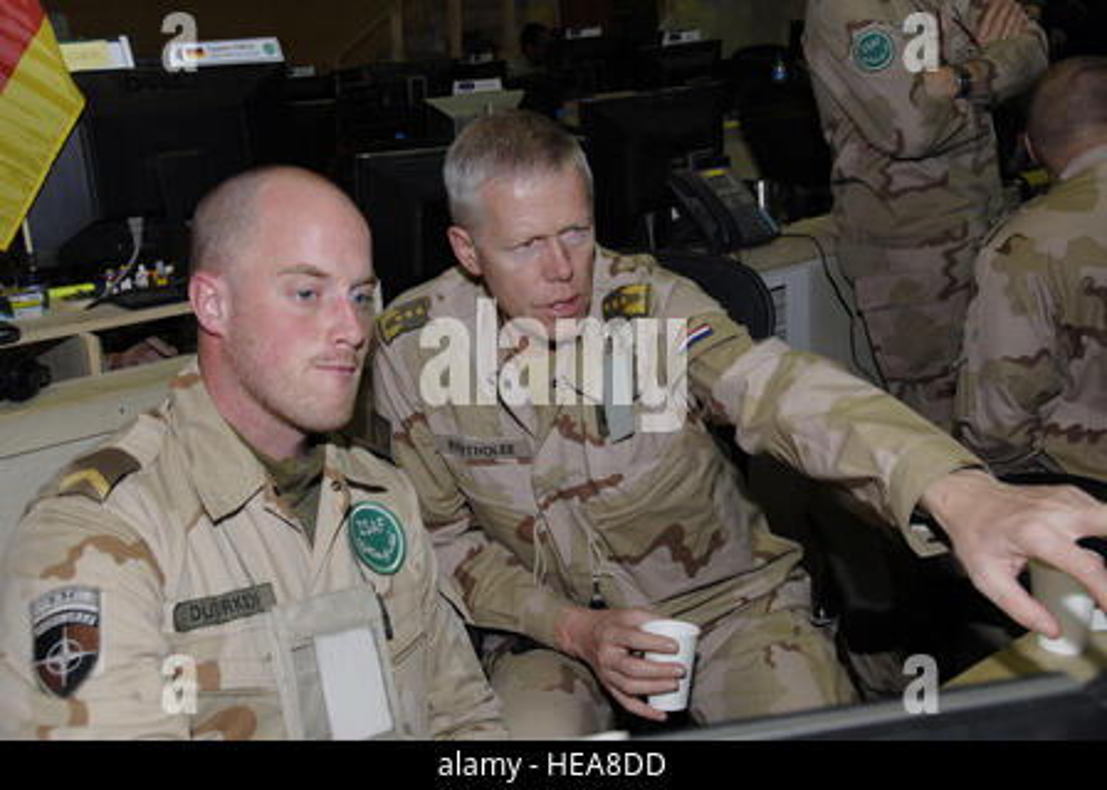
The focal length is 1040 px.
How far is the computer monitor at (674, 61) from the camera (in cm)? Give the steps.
Edges: (636, 69), (723, 59)
Actual size ≈ 34.2 cm
Size in pixels = √((723 - 636)² + (69 - 59)²) = 88 px
Depth = focal length × actual size / size in pixels = 1040 × 34.2 / 88 = 404.2 cm
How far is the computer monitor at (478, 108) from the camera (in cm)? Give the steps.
Edges: (428, 105), (523, 91)
Actual size ≈ 26.1 cm
Size in pixels = √((523 - 428)² + (105 - 91)²) = 96 px
Depth = focal length × actual size / size in pixels = 1040 × 26.1 / 96 = 282.8 cm
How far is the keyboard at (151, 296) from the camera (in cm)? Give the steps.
Edges: (104, 300), (187, 286)
Actual size ≈ 18.1 cm
Size in pixels = √((187 - 104)² + (300 - 286)²) = 84 px
Depth = focal length × actual size / size in pixels = 1040 × 18.1 / 84 = 224.1 cm
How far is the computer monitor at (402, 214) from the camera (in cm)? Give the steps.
Edges: (376, 151), (387, 301)
Actual size ≈ 30.6 cm
Size in pixels = √((387 - 376)² + (301 - 151)²) = 150 px
Depth = focal length × actual size / size in pixels = 1040 × 30.6 / 150 = 212.2 cm
